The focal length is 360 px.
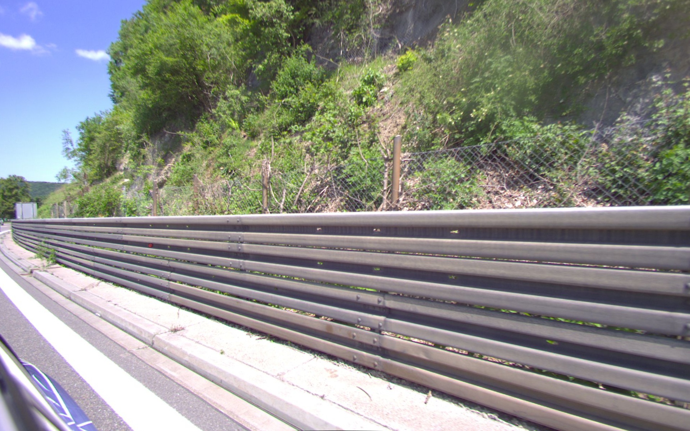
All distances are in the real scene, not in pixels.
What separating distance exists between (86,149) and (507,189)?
51.6m

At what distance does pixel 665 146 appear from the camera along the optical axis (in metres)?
4.13

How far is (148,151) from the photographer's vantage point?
25.1 m

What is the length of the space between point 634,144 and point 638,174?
0.42 metres

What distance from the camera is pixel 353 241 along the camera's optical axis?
2971 mm

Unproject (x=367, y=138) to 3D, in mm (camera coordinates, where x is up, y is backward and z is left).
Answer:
(1623, -7936, -611)

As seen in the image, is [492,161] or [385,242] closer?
[385,242]

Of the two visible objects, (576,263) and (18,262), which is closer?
(576,263)

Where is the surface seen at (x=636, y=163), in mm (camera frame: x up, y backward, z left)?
(610, -4462, -3699)

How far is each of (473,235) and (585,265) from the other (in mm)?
640

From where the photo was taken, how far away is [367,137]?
26.2 feet

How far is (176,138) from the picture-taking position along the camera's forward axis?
2460cm

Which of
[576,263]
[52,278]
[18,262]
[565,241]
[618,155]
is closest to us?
[565,241]

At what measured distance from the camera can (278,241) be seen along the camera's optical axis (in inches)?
142

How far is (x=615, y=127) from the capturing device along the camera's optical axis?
5.23m

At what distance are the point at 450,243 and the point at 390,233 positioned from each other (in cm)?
50

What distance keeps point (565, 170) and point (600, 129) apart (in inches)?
50.1

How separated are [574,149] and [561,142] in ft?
0.67

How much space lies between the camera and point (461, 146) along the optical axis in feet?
20.9

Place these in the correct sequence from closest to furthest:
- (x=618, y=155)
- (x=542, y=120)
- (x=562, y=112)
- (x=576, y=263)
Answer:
(x=576, y=263)
(x=618, y=155)
(x=542, y=120)
(x=562, y=112)

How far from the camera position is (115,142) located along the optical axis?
4307cm

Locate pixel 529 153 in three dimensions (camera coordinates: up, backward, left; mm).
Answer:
(879, -5336, -2821)

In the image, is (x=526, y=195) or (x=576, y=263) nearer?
(x=576, y=263)
